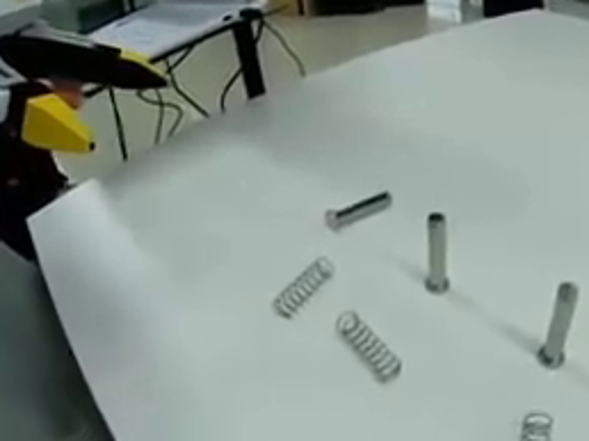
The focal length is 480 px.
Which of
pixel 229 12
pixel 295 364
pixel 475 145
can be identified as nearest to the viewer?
pixel 295 364

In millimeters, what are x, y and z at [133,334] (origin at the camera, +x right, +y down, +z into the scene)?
(-123, 82, 344)

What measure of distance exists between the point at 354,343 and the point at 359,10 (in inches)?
208.59

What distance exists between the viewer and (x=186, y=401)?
284mm

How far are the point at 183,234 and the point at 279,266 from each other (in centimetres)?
11.6

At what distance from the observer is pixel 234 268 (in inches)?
15.10

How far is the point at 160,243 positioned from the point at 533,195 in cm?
33.8

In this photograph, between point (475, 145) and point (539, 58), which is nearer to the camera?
point (475, 145)

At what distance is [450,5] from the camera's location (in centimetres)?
470.1

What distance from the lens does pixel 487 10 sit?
4.08 meters

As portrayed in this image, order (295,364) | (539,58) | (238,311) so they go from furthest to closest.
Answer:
(539,58) → (238,311) → (295,364)

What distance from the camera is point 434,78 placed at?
0.67 meters

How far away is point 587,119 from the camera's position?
49.5 cm

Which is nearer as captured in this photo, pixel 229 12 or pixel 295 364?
pixel 295 364

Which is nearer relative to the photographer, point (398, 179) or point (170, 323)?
point (170, 323)

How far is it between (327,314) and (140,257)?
196 mm

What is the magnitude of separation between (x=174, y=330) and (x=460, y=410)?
0.20 meters

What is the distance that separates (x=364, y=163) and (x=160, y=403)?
1.002 feet

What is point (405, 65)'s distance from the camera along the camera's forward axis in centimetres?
73.5

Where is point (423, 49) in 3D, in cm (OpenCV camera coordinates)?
(21.8, -30.9, 80.2)

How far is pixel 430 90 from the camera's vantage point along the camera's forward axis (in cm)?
62.7

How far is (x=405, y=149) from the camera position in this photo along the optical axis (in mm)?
493

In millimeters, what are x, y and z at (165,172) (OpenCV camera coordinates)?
(-154, -59, 563)
